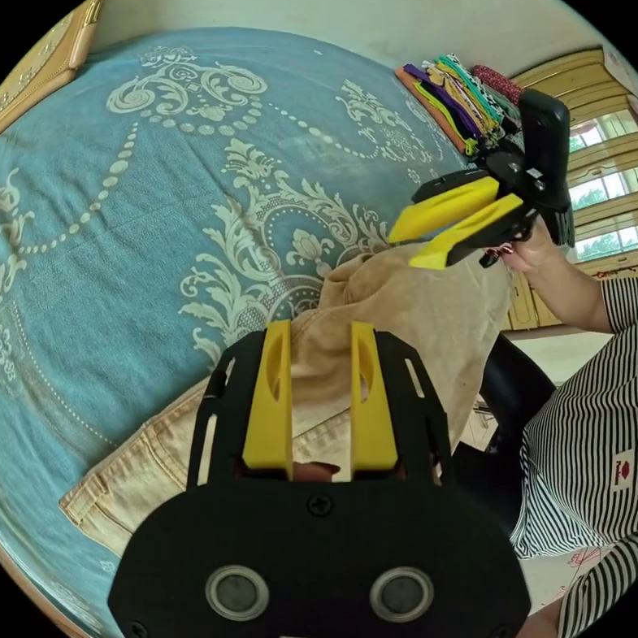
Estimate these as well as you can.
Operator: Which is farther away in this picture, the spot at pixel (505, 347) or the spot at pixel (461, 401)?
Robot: the spot at pixel (505, 347)
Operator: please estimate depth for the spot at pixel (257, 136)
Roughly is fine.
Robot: about 0.27 m
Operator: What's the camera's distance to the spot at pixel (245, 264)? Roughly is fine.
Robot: about 0.24 m
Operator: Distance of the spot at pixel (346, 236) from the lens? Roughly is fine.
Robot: about 0.31 m
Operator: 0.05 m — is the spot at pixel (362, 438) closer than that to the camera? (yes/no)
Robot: no
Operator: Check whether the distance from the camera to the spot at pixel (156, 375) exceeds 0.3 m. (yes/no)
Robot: no
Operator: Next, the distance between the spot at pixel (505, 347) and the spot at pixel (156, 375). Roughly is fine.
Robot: about 0.81 m
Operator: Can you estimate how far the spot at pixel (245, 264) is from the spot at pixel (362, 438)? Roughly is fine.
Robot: about 0.22 m
